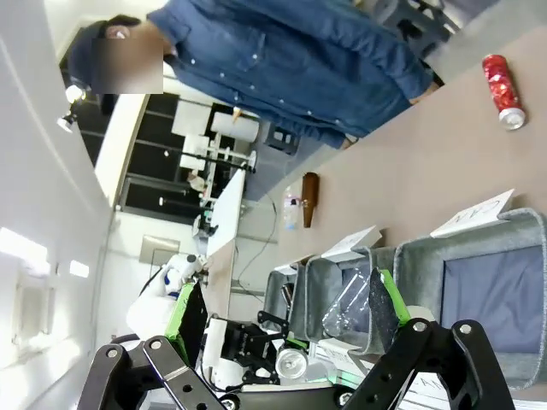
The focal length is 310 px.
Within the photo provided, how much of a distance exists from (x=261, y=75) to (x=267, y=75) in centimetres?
1.7

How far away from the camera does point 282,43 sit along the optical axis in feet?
2.166

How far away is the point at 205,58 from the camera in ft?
2.338

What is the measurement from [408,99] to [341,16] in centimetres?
29.2

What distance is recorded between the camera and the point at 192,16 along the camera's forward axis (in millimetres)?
629

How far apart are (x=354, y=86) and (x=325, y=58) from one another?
0.359ft

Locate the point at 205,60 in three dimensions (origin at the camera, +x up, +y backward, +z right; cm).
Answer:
(39.2, -71.8, -15.9)

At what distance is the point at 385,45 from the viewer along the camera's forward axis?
24.66 inches

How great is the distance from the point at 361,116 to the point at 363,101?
57 millimetres

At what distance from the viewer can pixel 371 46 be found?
630 mm

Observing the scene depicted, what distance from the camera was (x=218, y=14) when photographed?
61.7 centimetres

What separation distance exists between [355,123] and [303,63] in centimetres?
24.9

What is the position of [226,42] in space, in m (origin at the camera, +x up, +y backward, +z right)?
(0.407, -0.658, -0.097)

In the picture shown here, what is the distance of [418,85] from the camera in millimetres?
684

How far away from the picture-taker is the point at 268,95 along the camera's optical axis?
79.3 centimetres

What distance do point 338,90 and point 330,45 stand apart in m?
0.126

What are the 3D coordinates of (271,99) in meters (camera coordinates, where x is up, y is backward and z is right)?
(0.313, -0.812, 0.009)

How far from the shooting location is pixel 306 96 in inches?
30.69
